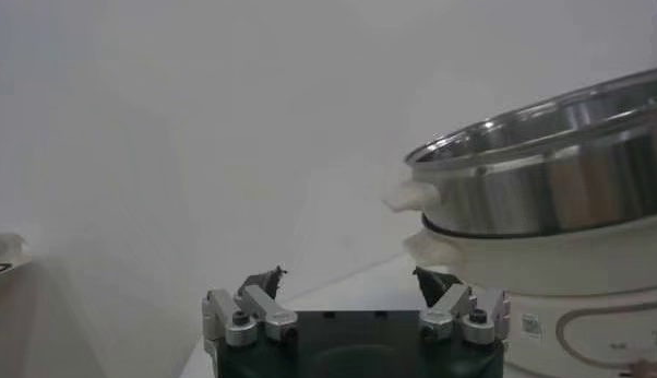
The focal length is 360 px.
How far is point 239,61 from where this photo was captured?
615mm

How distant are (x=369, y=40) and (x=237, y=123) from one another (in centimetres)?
27.5

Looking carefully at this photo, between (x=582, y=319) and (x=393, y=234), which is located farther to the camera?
(x=393, y=234)

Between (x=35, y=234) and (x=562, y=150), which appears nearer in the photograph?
(x=562, y=150)

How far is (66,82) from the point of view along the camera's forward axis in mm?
590

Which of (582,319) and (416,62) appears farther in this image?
(416,62)

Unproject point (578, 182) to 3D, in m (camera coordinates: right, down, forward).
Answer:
(0.172, -0.004, 0.246)

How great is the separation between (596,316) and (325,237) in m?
0.473

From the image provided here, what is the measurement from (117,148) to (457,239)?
573 mm

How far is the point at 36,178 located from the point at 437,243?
663 millimetres

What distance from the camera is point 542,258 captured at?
273 millimetres

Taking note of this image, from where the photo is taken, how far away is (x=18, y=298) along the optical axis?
0.642m

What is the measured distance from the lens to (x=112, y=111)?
0.605m

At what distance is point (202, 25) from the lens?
598 millimetres

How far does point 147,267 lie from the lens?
655 mm

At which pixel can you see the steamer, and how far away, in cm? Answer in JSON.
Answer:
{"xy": [558, 176], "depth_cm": 25.0}

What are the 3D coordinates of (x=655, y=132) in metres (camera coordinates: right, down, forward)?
(0.208, -0.036, 0.228)

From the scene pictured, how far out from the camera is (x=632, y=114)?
0.754 feet
